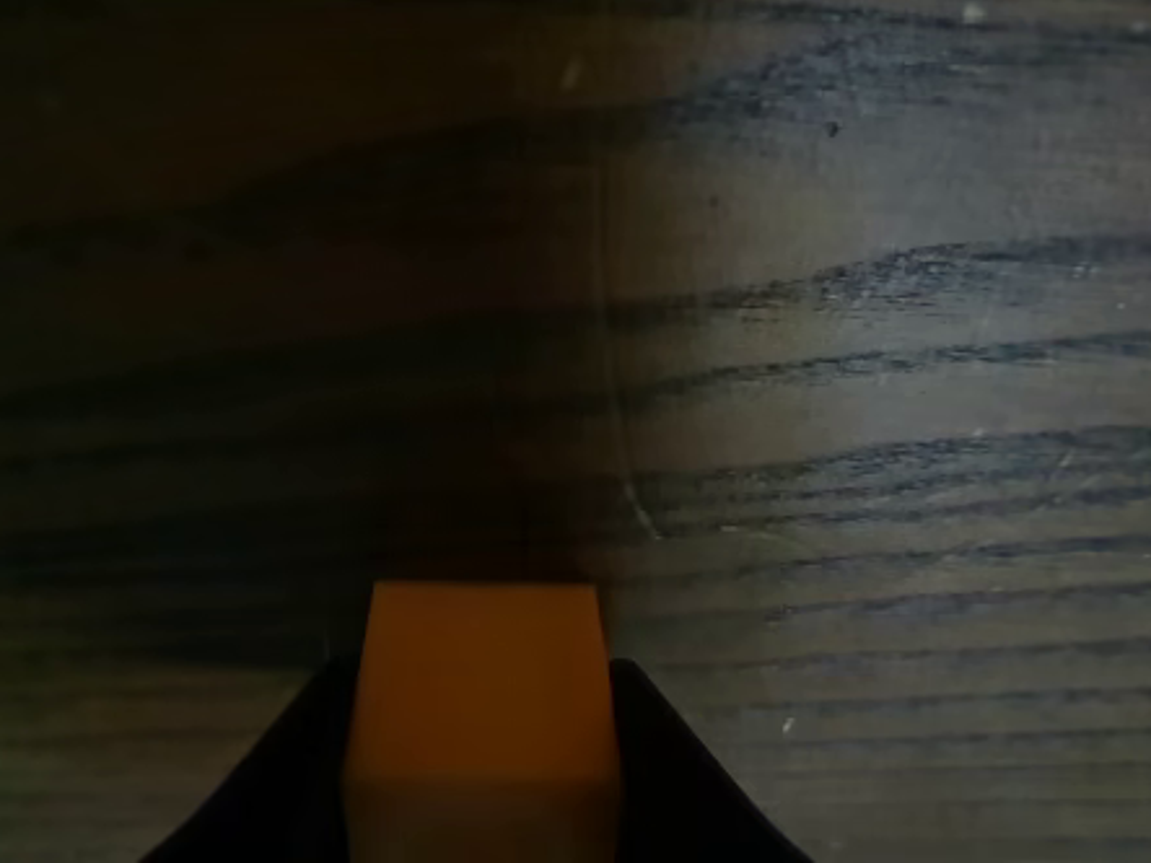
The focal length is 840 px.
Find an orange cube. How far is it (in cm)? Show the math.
Pixel: (480, 750)
Edges: (353, 723), (613, 723)
Span in the image = 613 - 353 = 260 px
Real span ≈ 2.4 cm
Depth = focal length · real span / span in the image = 840 · 2.4 / 260 = 7.8 cm
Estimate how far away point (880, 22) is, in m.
0.069
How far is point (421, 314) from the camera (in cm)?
8.1
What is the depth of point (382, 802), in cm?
7.4
